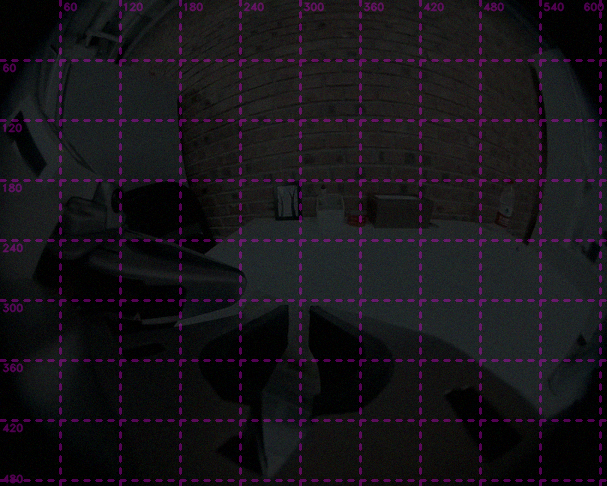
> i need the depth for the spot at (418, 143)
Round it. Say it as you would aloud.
Thirty-seven centimetres
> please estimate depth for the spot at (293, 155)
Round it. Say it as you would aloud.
Forty-nine centimetres
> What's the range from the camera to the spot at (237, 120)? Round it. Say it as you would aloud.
Forty-five centimetres
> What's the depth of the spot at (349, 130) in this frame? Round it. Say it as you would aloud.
Forty-one centimetres
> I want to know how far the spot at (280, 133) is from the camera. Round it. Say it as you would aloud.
Forty-six centimetres
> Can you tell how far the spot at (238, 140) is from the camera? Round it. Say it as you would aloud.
Forty-nine centimetres
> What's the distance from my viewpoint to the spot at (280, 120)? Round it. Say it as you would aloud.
Forty-three centimetres
